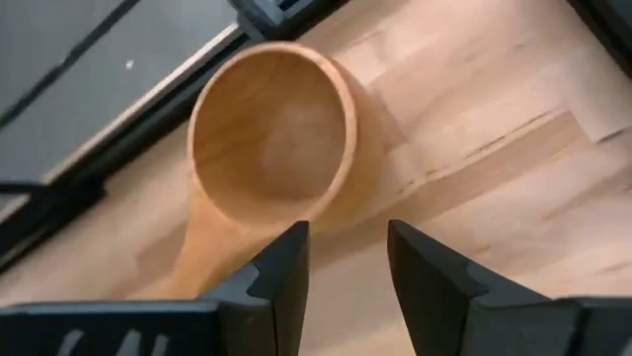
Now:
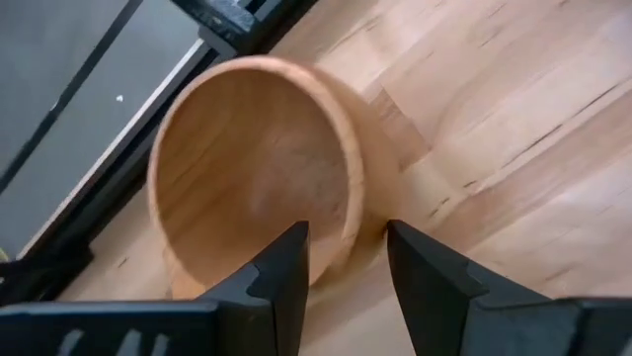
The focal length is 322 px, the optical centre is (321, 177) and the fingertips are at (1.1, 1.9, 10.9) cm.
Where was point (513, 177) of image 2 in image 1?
[463, 171]
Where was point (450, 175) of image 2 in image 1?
[418, 163]
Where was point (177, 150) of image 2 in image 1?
[213, 103]
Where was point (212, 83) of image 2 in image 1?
[258, 58]
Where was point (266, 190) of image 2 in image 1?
[276, 152]
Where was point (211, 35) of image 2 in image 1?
[246, 21]
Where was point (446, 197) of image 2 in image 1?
[412, 180]
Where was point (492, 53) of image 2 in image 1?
[463, 75]
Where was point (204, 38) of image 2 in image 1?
[240, 23]
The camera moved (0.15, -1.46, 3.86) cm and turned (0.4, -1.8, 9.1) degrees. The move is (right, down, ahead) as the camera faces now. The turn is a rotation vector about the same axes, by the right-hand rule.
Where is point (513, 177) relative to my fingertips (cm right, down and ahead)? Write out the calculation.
Match in image 1: (463, 171)
Lens distortion: small
Without the rotation = (463, 171) rotated by (-0.4, 1.8, -9.1) degrees = (473, 150)
Parallax in x = 473 - 513 = -40 px
Pixels from centre = 473 - 321 = 152 px
Depth = (focal length * move right - pixels from centre * move ahead) / parallax = (322 * 0.15 - 152 * 3.86) / (-40) = (48.3 - 586.72) / (-40) = -538.42 / (-40) = 13.5 cm
Right of the camera = (x - centre x) * depth / focal length = (513 - 321) * 13.5 / 322 = 8.0 cm
Down from the camera = (y - centre y) * depth / focal length = (177 - 177) * 13.5 / 322 = 0.0 cm
From the fingertips = (right, down, depth) - fingertips = (8.0, 0.0, 13.5) - (1.1, 1.9, 10.9) = (6.9, -1.9, 2.6) cm
Would closing now pinch that exact spot? no
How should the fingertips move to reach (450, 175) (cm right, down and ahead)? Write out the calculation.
Match in image 1: (418, 163)
Lens distortion: small
Without the rotation = (418, 163) rotated by (-0.4, 1.8, -9.1) degrees = (426, 149)
Parallax in y = 149 - 175 = -26 px
Pixels from centre = 149 - 177 = -28 px
Depth = (focal length * move down - pixels from centre * move ahead) / parallax = (322 * (-1.46) - (-28) * 3.86) / (-26) = (-470.12 - (-108.08)) / (-26) = -362.04 / (-26) = 13.9 cm
Right of the camera = (x - centre x) * depth / focal length = (450 - 321) * 13.9 / 322 = 5.6 cm
Down from the camera = (y - centre y) * depth / focal length = (175 - 177) * 13.9 / 322 = -0.1 cm
From the fingertips = (right, down, depth) - fingertips = (5.6, -0.1, 13.9) - (1.1, 1.9, 10.9) = (4.5, -2.0, 3.0) cm
Would closing now pinch that exact spot? no
